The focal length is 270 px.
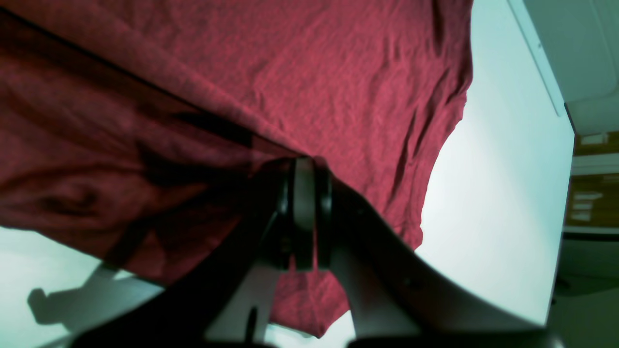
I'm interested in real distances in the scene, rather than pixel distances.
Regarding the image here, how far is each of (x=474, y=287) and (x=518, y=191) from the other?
19.0 cm

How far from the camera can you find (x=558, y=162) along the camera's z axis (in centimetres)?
54.6

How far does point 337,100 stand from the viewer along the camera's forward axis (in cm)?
19.8

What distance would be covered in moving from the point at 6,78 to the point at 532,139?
1.998 feet

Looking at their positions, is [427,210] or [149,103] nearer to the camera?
[149,103]

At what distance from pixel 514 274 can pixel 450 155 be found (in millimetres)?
254

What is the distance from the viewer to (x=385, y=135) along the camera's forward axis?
8.95 inches

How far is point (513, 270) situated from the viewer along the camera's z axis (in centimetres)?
39.7

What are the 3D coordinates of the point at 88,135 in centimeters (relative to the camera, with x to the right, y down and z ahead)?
(-9.6, -1.7, 11.4)

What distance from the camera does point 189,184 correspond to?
0.418 feet

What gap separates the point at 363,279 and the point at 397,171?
181mm

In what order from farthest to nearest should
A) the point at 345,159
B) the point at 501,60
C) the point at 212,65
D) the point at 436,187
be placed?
the point at 501,60 > the point at 436,187 > the point at 345,159 > the point at 212,65

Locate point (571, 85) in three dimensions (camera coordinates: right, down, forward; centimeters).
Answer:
(53.9, -18.4, 53.9)

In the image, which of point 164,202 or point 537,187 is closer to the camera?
point 164,202

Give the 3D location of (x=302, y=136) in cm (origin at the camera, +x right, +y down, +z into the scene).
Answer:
(-0.5, -2.6, 17.9)

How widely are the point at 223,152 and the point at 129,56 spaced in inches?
2.17

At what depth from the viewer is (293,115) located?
0.577 feet

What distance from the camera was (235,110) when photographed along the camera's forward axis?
142 mm

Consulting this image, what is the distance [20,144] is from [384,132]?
21.9cm

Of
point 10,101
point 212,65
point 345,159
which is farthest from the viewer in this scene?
point 345,159

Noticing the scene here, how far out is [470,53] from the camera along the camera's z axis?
315 mm

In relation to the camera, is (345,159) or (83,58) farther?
(345,159)

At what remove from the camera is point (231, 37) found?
0.152m
